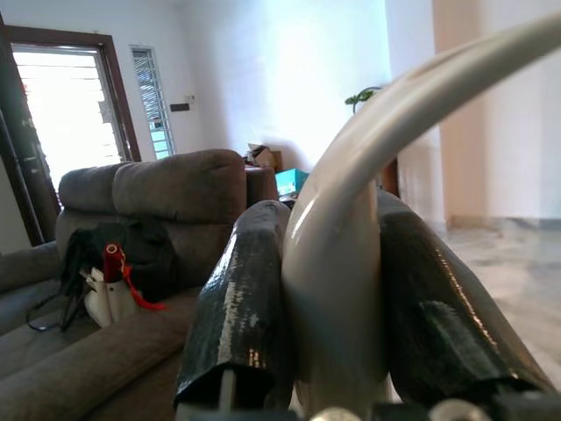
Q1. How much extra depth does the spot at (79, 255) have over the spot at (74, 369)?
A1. 36.1 cm.

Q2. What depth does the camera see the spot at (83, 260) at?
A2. 111.1 cm.

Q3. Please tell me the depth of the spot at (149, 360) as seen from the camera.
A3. 78.6 cm.

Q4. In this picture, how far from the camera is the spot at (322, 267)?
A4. 6.2 cm.

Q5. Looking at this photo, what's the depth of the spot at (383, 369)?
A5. 6.8 cm.

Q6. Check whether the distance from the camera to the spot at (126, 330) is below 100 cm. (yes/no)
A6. Yes.

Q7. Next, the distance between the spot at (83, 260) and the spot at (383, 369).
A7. 122.9 cm.

